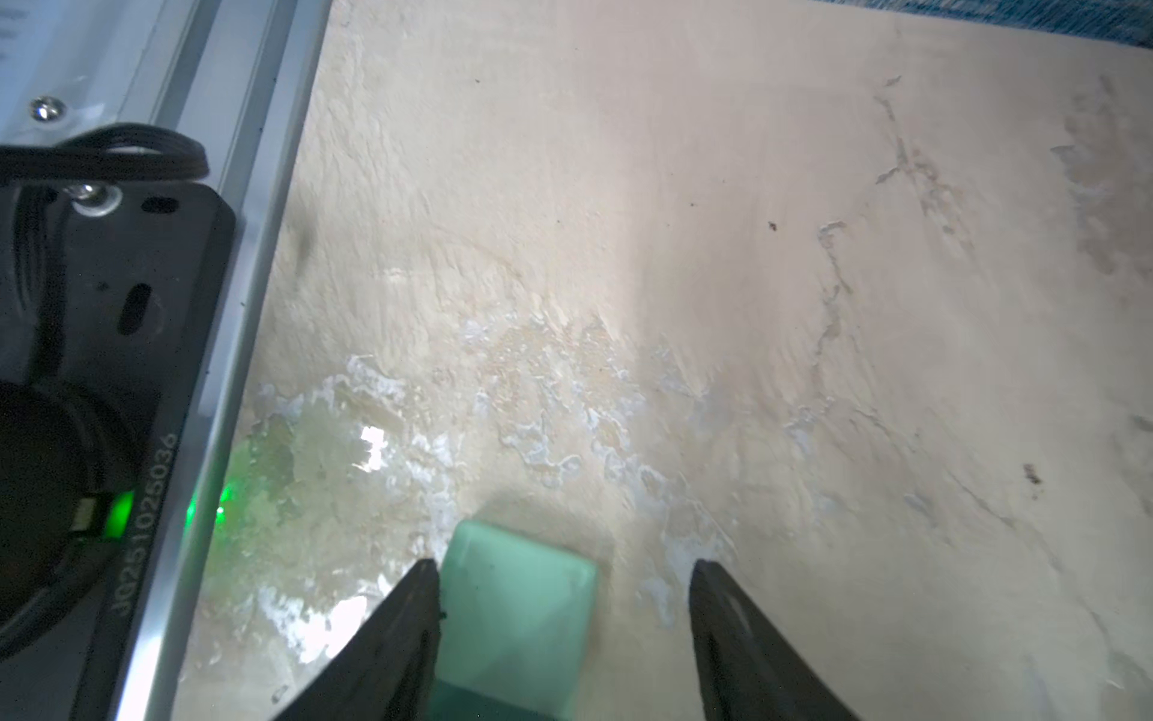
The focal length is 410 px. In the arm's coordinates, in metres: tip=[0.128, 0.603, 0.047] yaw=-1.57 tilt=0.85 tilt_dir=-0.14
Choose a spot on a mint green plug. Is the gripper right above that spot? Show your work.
Mint green plug: pixel (518, 619)
Going straight down, the gripper lands at: (566, 583)
Offset right in the image ≈ -0.012 m
Offset up in the image ≈ -0.007 m
Image right, in the arm's axes = (cos(yaw), sin(yaw)) = (cos(-1.57), sin(-1.57)) = (0.001, -1.000)
Image up, in the arm's axes = (-sin(yaw), cos(yaw)) = (1.000, 0.001)
Move = offset right * image right + offset up * image up = -0.012 * (0.001, -1.000) + (-0.007) * (1.000, 0.001) = (-0.007, 0.012) m
New position = tip + move = (0.128, 0.603) + (-0.007, 0.012) = (0.121, 0.615) m
Distance to move = sqrt((-0.007)^2 + 0.012^2) = 0.014 m
Lined up (within 0.02 m)? 0.014 < 0.02, so yes
